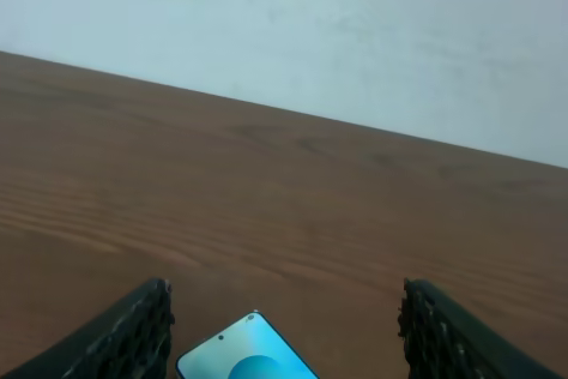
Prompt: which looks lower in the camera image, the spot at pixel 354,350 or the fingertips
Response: the spot at pixel 354,350

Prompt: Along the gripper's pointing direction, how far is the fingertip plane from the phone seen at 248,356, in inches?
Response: 3.8 inches

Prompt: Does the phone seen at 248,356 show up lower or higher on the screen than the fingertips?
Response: lower

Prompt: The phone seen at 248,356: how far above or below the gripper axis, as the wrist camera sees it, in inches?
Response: down: 5.8 inches

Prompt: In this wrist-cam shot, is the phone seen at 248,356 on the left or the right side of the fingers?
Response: left

